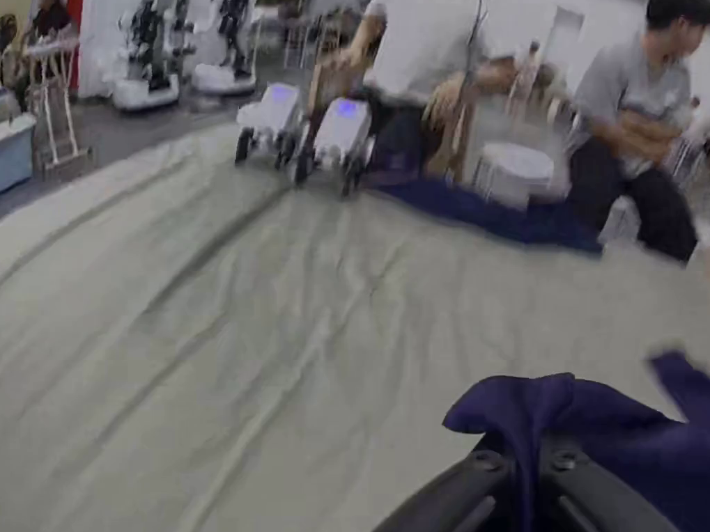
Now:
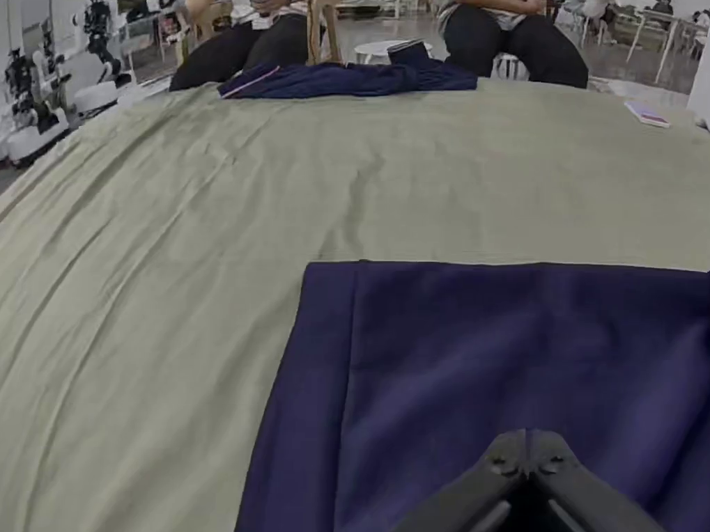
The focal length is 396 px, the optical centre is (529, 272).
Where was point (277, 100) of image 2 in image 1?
[411, 211]
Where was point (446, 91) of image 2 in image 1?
[575, 254]
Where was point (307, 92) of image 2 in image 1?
[444, 210]
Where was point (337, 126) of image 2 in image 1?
[476, 281]
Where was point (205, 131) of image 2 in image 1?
[336, 226]
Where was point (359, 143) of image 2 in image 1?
[500, 317]
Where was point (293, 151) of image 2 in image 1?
[434, 306]
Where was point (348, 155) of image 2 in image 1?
[489, 333]
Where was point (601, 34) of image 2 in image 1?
[697, 162]
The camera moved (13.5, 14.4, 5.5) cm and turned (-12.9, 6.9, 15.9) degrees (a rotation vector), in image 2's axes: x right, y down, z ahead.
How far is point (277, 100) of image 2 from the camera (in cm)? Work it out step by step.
In image 1: (411, 211)
Lens distortion: too large to triangulate
Estimated depth ~ 65.8 cm
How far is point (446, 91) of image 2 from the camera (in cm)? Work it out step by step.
In image 1: (575, 254)
Lens distortion: too large to triangulate
Estimated depth ~ 77.1 cm
